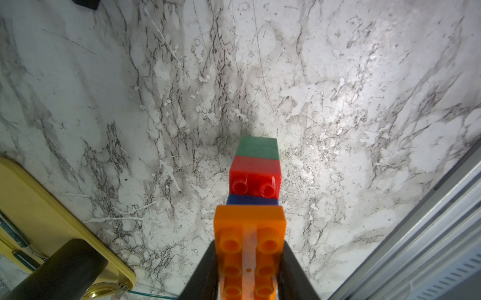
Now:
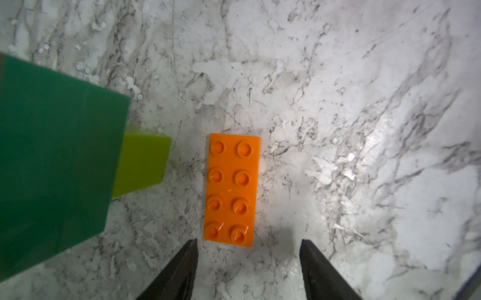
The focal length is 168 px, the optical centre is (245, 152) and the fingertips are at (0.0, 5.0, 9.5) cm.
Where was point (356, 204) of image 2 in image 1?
[389, 151]
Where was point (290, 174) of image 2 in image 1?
[350, 143]
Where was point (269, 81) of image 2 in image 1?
[334, 92]
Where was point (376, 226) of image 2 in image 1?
[399, 159]
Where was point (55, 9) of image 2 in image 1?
[166, 72]
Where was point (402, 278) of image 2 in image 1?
[411, 179]
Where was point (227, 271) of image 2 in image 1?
[315, 198]
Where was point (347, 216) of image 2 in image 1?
[383, 157]
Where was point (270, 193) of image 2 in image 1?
[338, 156]
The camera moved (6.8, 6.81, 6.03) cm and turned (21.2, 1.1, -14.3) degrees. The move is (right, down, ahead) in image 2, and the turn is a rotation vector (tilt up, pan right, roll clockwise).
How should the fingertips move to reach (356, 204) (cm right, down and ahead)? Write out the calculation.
Match in image 1: (389, 151)
Lens distortion: small
Corrected for the turn = (389, 151) rotated by (-21.2, -1.1, 14.3) degrees = (387, 255)
Parallax in y = 255 - 204 = 51 px
Pixels from centre = 255 - 152 = 103 px
Depth = (focal length × move down - pixels from centre × move ahead) / parallax = (168 × 6.81 - 103 × 6.03) / 51 = (1144.08 - 621.09) / 51 = 522.99 / 51 = 10.3 cm
Right of the camera ≈ 6.8 cm
Down from the camera ≈ 3.0 cm
From the fingertips = (right, down, depth) - fingertips = (6.8, 3.0, 10.3) - (0.0, 5.0, 9.5) = (6.8, -2.0, 0.8) cm
Between the fingers? no
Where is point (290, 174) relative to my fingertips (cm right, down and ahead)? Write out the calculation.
Match in image 1: (350, 143)
Lens distortion: small
Corrected for the turn = (350, 143) rotated by (-21.2, -1.1, 14.3) degrees = (345, 235)
Parallax in y = 235 - 174 = 61 px
Pixels from centre = 235 - 152 = 83 px
Depth = (focal length × move down - pixels from centre × move ahead) / parallax = (168 × 6.81 - 83 × 6.03) / 61 = (1144.08 - 500.49) / 61 = 643.59 / 61 = 10.6 cm
Right of the camera = (x - centre x) × depth / focal length = (290 - 245) × 10.6 / 168 = 2.8 cm
Down from the camera = (y - centre y) × depth / focal length = (174 - 152) × 10.6 / 168 = 1.4 cm
From the fingertips = (right, down, depth) - fingertips = (2.8, 1.4, 10.6) - (0.0, 5.0, 9.5) = (2.8, -3.6, 1.1) cm
Between the fingers? no
